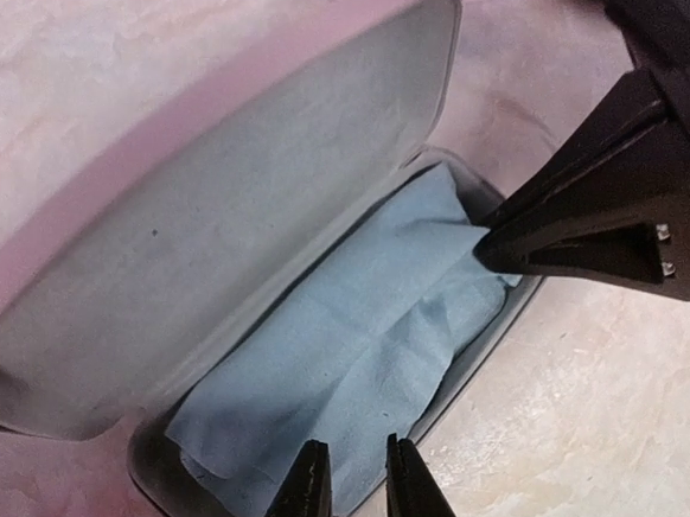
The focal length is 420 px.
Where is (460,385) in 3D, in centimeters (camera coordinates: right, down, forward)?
(4.0, 4.4, 13.7)

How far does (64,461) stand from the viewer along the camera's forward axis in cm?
11.8

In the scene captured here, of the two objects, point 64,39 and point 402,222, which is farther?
point 64,39

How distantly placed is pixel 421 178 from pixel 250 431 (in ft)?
0.331

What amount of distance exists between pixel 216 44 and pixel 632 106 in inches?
6.63

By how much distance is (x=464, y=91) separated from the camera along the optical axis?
178mm

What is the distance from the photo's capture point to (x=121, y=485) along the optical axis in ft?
0.392

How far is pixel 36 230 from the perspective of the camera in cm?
6.4

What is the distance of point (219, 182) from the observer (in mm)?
98

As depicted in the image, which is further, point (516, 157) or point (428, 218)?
point (516, 157)

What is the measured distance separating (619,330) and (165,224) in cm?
18.3

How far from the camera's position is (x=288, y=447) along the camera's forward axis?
11.8cm

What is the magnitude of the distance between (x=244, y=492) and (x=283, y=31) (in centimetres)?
18.9

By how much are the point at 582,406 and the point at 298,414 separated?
117mm

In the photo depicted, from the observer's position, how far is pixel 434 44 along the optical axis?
0.110 metres

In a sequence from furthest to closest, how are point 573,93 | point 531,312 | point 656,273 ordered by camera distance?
point 573,93, point 531,312, point 656,273

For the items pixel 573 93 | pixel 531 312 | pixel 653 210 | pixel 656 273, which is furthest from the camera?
pixel 573 93

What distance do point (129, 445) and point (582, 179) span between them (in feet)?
0.527

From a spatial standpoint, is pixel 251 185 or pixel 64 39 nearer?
pixel 251 185

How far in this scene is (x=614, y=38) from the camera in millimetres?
213

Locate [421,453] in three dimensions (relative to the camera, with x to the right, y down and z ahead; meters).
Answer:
(0.027, 0.069, 0.137)

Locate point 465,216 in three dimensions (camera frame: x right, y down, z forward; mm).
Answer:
(42, -15, 142)

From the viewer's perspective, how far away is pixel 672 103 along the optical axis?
7.5 cm
